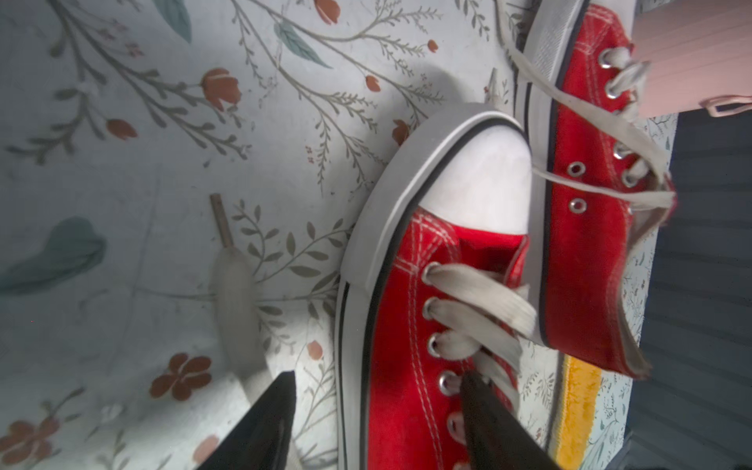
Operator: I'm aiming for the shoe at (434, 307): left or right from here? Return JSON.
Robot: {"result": "right"}
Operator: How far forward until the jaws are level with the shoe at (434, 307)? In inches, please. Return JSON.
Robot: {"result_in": 0.8}
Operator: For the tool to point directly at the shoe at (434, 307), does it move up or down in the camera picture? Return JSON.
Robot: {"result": "up"}
